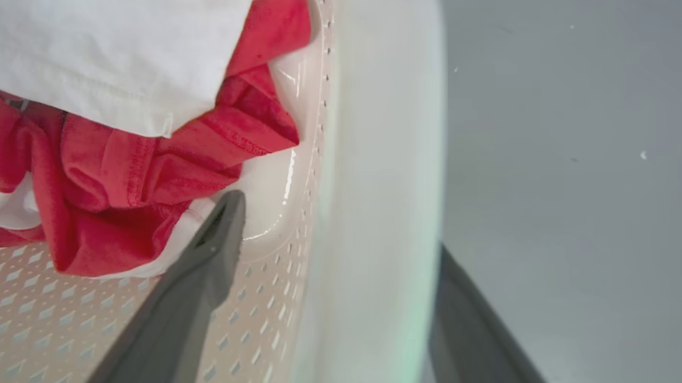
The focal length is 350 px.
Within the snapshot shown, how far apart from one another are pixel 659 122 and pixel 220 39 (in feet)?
0.77

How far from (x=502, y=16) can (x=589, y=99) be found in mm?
65

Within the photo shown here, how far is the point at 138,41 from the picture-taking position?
0.499 ft

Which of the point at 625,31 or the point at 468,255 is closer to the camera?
the point at 625,31

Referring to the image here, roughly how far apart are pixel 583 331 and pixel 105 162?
305 millimetres

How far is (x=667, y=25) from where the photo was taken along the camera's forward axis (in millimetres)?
182

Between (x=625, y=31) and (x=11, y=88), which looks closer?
(x=11, y=88)

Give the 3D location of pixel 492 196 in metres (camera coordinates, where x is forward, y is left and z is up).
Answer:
(0.220, -0.089, -0.003)

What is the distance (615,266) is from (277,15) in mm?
248

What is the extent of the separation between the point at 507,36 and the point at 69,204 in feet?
0.79

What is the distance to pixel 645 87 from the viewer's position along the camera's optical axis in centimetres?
19.3

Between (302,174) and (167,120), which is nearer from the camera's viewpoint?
(167,120)

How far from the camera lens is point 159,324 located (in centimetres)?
6.9

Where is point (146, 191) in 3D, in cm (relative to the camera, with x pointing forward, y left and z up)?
(16.6, 9.6, 0.0)

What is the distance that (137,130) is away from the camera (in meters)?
0.16

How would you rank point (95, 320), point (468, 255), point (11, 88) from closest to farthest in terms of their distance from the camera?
point (11, 88) < point (95, 320) < point (468, 255)

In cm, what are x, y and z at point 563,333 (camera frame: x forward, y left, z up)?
(25.1, -14.8, -9.5)

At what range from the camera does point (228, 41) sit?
16.2 centimetres

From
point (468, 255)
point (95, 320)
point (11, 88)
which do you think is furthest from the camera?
point (468, 255)

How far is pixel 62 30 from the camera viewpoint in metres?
0.14

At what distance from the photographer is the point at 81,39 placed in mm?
143

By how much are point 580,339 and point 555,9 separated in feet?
0.69

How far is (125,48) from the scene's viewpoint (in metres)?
0.15
